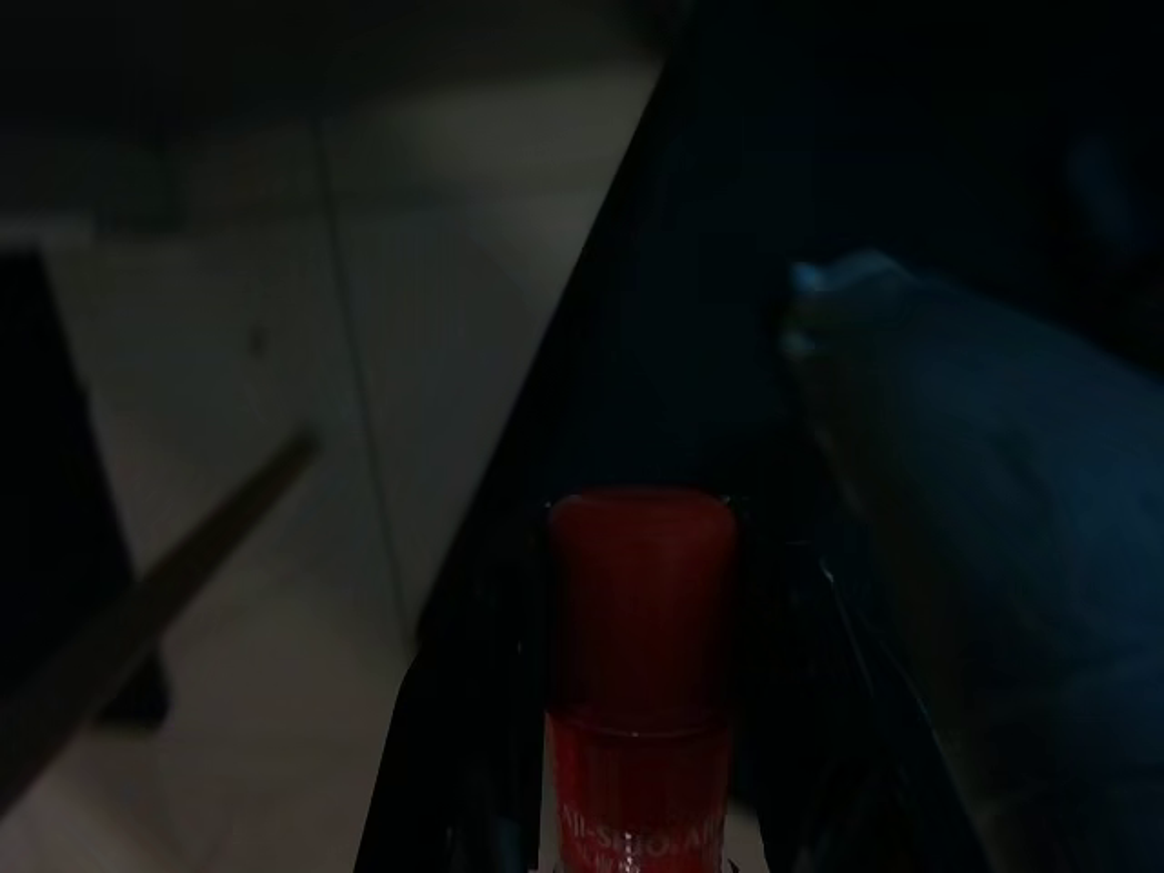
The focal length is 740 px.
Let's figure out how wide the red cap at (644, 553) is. The red cap at (644, 553): about 2.0 centimeters.
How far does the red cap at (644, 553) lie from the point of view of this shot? 8.9 centimeters from the camera.
